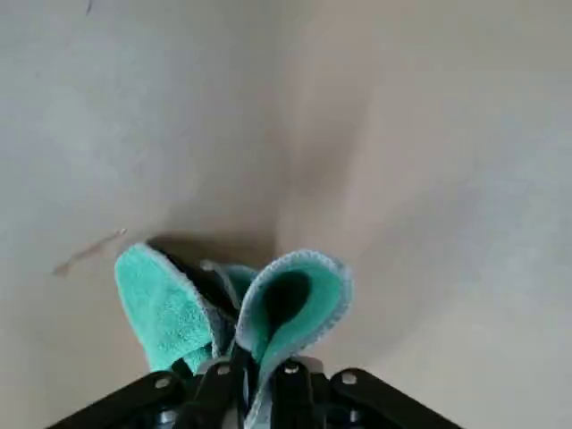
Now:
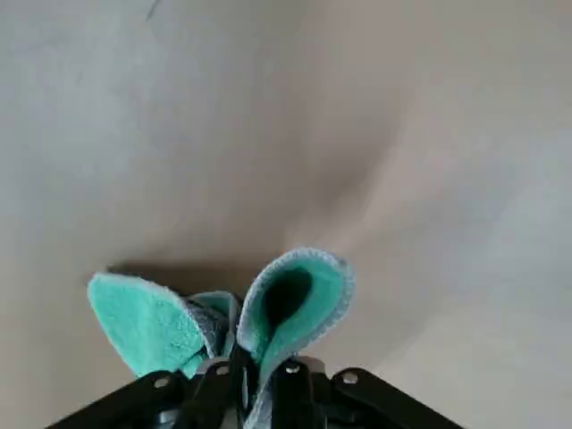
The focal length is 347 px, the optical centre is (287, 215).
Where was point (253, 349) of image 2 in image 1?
moved
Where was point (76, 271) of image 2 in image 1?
[55, 254]
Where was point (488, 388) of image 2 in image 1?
[441, 319]
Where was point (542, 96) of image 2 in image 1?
[429, 19]
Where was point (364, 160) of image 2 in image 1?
[291, 103]
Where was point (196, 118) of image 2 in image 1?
[142, 85]
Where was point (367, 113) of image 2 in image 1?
[286, 57]
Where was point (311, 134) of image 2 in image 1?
[242, 85]
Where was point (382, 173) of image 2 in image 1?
[309, 113]
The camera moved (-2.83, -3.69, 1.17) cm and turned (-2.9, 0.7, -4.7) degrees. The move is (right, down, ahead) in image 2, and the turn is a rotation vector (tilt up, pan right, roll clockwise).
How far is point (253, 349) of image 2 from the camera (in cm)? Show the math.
In image 1: it moved, so can't triangulate
Depth by eye ≈ 12.5 cm
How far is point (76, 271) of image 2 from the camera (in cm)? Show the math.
In image 1: (55, 254)
Lens distortion: small
With the camera's turn undone = (55, 254) rotated by (2.9, -0.7, 4.7) degrees = (48, 217)
Parallax in y = 217 − 271 = -54 px
Pixels from centre = 217 − 215 = 2 px
Depth = (focal length × move down − pixels from centre × move ahead) / parallax = (347 × (-3.69) − 2 × 1.17) / (-54) = (-1280.43 − 2.34) / (-54) = -1282.77 / (-54) = 23.8 cm
